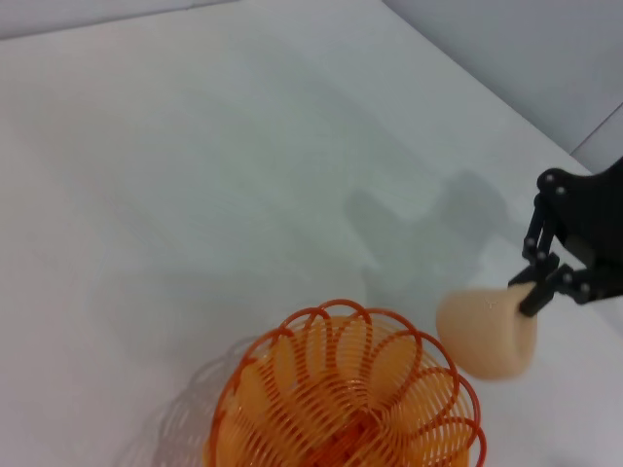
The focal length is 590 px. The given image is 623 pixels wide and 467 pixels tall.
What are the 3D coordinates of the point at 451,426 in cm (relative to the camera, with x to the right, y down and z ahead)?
(8.6, 11.3, 35.4)

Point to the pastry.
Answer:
(487, 332)

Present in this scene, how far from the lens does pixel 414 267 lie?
0.504 metres

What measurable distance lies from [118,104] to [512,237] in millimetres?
402

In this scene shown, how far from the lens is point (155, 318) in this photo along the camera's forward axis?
0.350m

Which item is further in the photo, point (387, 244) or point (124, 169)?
point (387, 244)

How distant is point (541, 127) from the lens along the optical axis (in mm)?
839

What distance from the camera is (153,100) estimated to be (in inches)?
19.02

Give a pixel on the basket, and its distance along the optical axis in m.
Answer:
(345,395), 0.348 m

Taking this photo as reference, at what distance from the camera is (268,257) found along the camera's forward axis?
428 mm

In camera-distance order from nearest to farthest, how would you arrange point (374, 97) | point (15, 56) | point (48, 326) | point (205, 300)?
point (48, 326) < point (205, 300) < point (15, 56) < point (374, 97)

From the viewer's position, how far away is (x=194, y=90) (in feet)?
1.702

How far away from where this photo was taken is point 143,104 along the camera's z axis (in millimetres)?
473

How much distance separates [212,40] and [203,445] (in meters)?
0.411

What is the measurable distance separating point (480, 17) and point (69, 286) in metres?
0.699

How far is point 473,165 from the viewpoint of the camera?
679 mm

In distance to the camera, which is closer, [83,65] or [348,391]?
[348,391]

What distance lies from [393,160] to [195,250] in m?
0.276

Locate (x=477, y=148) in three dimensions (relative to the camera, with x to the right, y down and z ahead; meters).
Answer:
(0.207, -0.105, 0.715)
